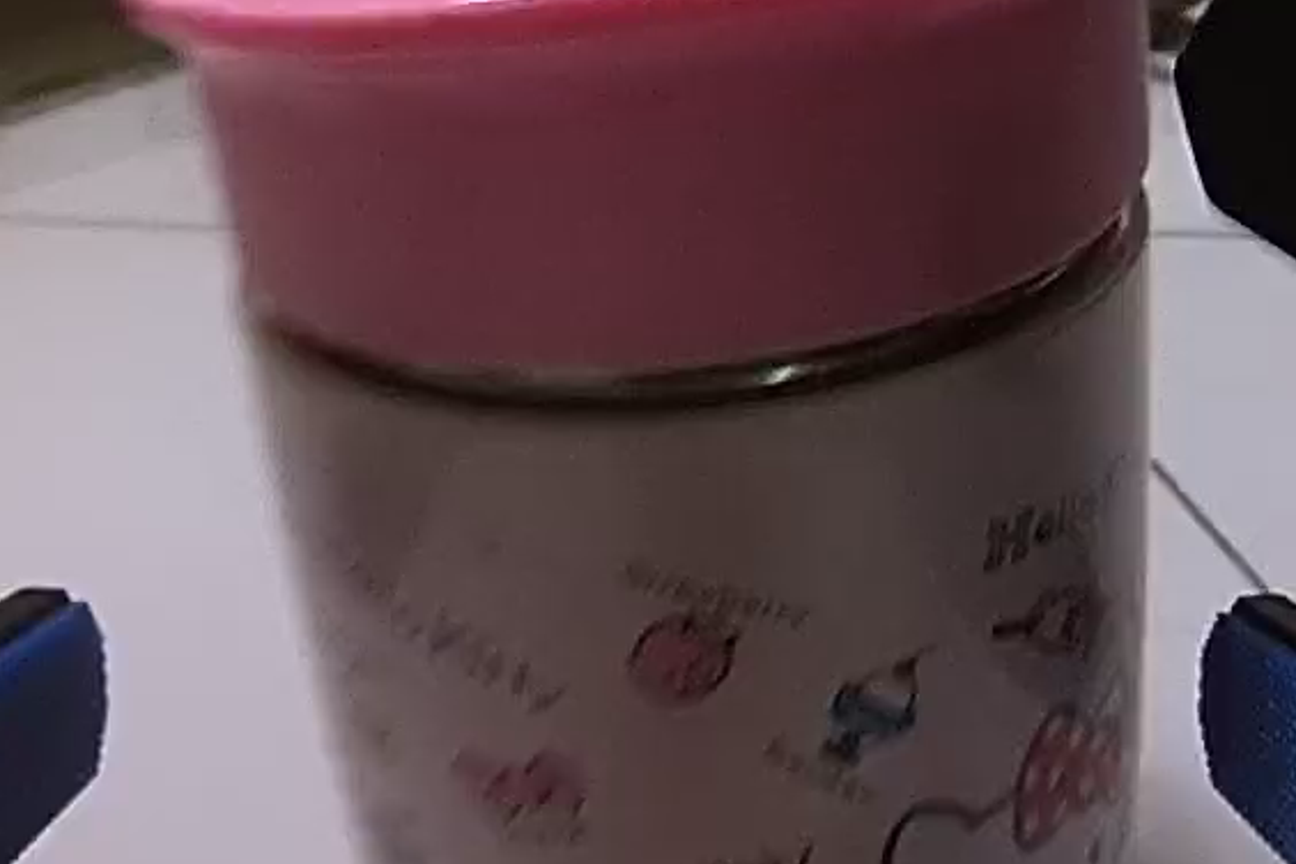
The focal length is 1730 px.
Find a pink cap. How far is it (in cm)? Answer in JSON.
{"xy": [764, 56], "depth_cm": 11.8}
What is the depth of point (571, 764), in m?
0.142
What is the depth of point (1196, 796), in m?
0.237
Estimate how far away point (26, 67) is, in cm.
133.4
